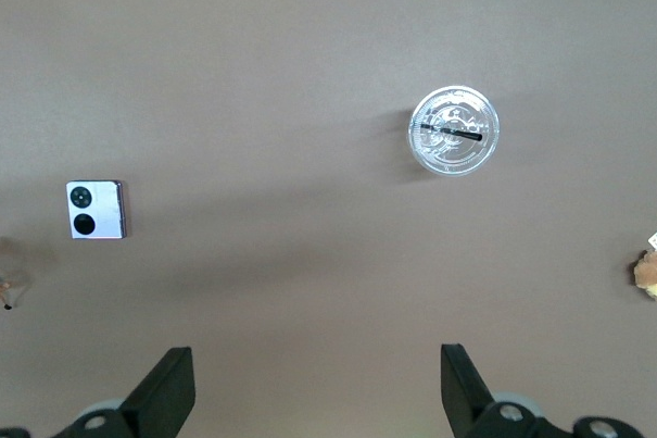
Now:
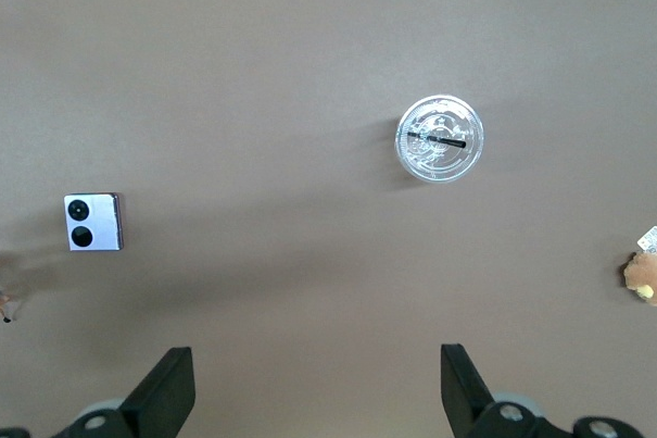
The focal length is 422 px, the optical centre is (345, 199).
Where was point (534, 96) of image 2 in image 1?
[549, 89]
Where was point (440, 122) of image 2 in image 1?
[455, 113]
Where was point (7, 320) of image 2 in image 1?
[7, 307]
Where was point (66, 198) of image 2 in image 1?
[69, 184]
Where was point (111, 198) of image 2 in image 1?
[114, 185]
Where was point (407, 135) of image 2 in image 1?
[421, 126]
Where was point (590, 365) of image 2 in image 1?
[596, 363]
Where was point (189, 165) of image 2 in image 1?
[194, 153]
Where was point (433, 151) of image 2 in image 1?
[447, 143]
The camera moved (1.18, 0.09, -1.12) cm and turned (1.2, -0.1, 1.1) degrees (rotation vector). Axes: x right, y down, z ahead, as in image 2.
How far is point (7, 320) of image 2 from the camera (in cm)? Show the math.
In image 1: (7, 307)
Lens distortion: small
Without the rotation = (7, 307) rotated by (-1.2, 0.1, -1.1) degrees = (8, 323)
Shift in y = 323 - 320 = 3 px, too small to triangulate
Depth: about 66.0 cm
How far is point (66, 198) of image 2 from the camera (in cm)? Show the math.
In image 1: (69, 184)
Lens distortion: small
Without the rotation = (69, 184) rotated by (-1.2, 0.1, -1.1) degrees = (70, 198)
Shift in x = 70 - 66 = 4 px, too small to triangulate
Depth: about 61.5 cm
